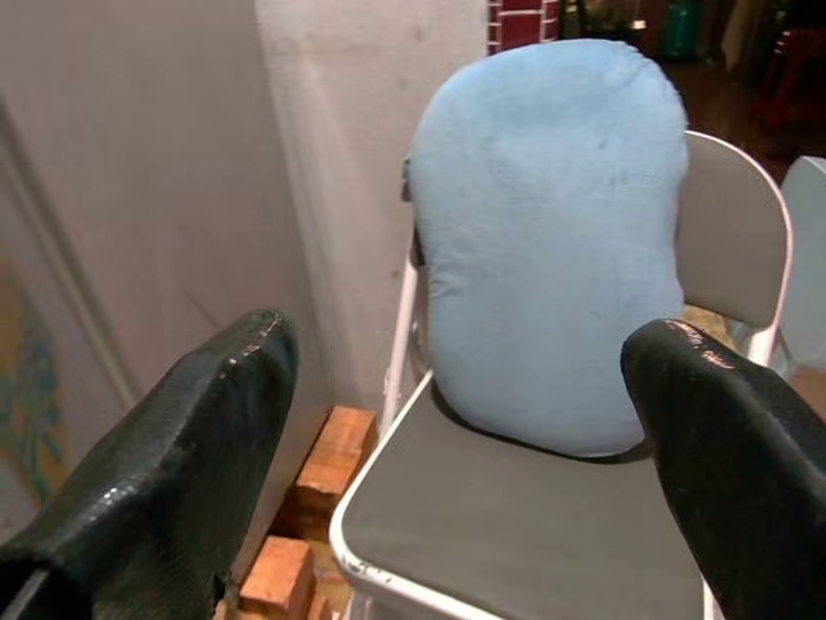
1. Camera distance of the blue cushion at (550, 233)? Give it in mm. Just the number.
540
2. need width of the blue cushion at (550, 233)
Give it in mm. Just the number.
269
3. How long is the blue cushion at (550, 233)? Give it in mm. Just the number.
437
